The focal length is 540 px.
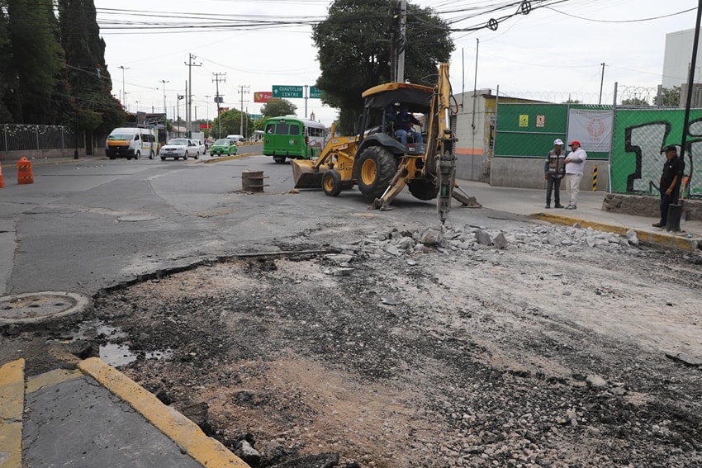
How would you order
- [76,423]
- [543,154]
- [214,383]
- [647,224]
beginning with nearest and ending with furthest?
[76,423] < [214,383] < [647,224] < [543,154]

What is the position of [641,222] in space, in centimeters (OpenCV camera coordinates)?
(613, -25, 1134)

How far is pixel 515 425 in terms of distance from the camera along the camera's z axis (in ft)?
10.4

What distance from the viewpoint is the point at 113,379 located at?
138 inches

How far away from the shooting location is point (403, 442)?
2.98 meters

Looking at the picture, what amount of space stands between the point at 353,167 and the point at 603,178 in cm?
1007

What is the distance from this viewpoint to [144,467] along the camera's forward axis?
2594 millimetres

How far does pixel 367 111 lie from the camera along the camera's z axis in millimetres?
13947

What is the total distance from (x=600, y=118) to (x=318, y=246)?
14.7 metres

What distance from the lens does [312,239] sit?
8.67m

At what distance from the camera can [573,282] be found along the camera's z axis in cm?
657

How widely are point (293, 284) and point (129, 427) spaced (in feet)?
10.7

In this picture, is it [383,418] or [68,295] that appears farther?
[68,295]

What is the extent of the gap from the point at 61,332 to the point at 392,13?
21584 millimetres

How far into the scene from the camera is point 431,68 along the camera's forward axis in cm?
3369

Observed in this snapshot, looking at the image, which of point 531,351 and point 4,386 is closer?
point 4,386

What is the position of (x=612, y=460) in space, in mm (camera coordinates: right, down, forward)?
(1386, 1204, 2855)

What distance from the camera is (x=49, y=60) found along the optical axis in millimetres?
30139

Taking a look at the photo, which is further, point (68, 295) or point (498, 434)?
point (68, 295)

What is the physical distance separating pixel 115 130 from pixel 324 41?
55.2ft

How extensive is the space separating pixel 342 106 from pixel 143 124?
102 ft

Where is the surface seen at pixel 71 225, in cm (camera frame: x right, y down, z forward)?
(-502, -15, 963)

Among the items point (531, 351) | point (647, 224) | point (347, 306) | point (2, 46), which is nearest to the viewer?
point (531, 351)
